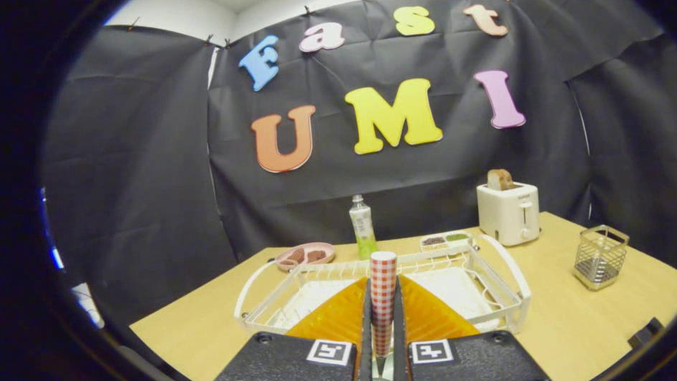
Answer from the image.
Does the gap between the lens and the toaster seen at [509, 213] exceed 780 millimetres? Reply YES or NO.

NO

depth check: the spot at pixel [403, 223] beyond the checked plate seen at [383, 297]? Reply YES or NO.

YES

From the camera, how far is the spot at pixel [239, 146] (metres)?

1.021

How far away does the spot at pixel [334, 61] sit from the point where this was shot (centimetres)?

88.6

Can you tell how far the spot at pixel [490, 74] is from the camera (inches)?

27.6

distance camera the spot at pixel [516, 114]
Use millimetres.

685

